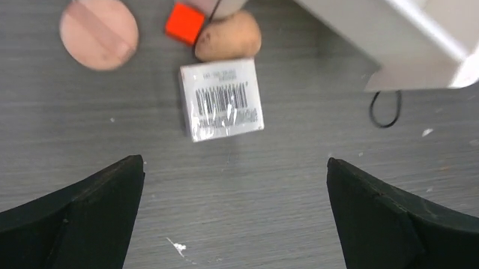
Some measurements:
Q: Would a 4 centimetres slot accommodate the small red cube at 184,22 widthwise?
[a] No
[b] Yes
A: b
